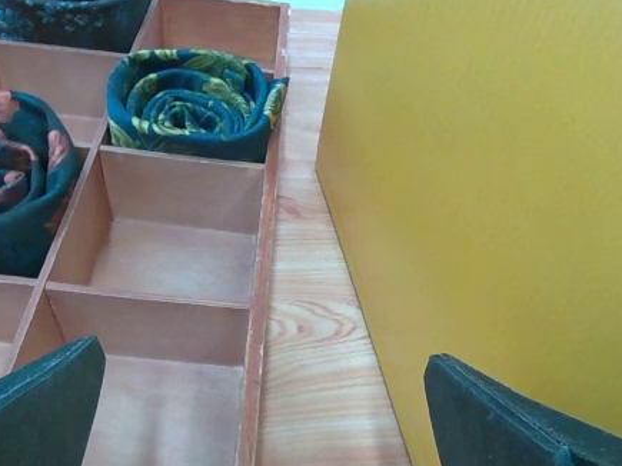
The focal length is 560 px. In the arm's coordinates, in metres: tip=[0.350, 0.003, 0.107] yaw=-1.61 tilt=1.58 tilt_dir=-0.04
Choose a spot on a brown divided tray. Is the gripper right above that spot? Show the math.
Brown divided tray: at (158, 269)
Going straight down, the gripper lands at: (254, 438)
Gap right in the image: about -0.051 m
Gap up in the image: about 0.109 m
Image right, in the arm's axes = (cos(yaw), sin(yaw)) = (cos(-1.61), sin(-1.61)) = (-0.039, -0.999)
Image up, in the arm's axes = (-sin(yaw), cos(yaw)) = (0.999, -0.039)
Move = gap right * image right + gap up * image up = -0.051 * (-0.039, -0.999) + 0.109 * (0.999, -0.039) = (0.111, 0.047) m
Target = tip + move = (0.350, 0.003) + (0.111, 0.047) = (0.461, 0.050) m
Length of the move = sqrt(0.111^2 + 0.047^2) = 0.121 m
Lined up (within 0.02 m)? 0.121 >= 0.02, so no
